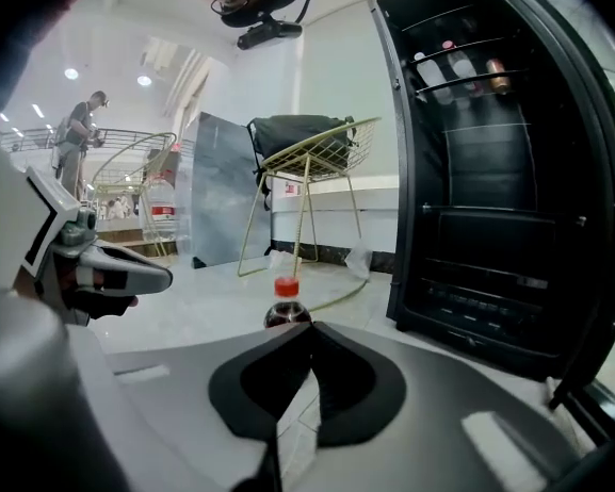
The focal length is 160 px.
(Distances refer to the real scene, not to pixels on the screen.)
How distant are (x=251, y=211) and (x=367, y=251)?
0.698m

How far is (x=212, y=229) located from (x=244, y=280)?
36.7 centimetres

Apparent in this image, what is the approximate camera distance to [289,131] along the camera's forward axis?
45.6 cm

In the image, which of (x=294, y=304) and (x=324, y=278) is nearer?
(x=294, y=304)

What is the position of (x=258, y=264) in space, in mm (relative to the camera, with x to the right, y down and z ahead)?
(-266, 101, 852)

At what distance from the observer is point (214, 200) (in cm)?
75.7

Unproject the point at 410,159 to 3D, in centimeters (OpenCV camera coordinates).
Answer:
(19.3, -16.4, 24.8)

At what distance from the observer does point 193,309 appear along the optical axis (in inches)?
14.72

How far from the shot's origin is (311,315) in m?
0.387

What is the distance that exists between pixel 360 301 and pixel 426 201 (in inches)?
12.69

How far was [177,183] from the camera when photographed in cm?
88.5

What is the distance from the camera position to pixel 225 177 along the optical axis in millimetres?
780

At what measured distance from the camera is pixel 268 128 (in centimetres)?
45.6

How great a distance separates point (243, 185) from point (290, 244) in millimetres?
461

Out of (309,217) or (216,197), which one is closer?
(216,197)

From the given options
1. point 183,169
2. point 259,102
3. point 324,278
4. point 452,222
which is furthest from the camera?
point 259,102

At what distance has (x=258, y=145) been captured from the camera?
1.685 ft

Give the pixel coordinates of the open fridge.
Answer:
(486,190)

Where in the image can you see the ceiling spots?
[70,74]
